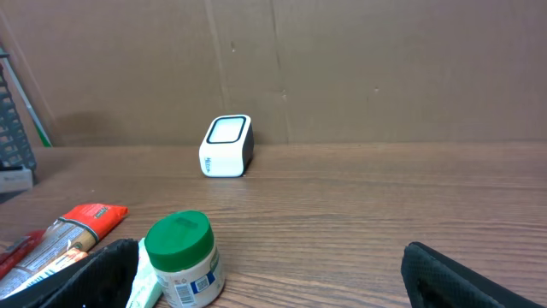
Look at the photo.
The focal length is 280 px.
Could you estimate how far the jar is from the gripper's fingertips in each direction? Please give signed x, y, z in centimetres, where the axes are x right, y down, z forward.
-8.8, 5.0, 17.2
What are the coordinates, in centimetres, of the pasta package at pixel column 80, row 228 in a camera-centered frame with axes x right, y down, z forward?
-27.4, 10.8, 39.6
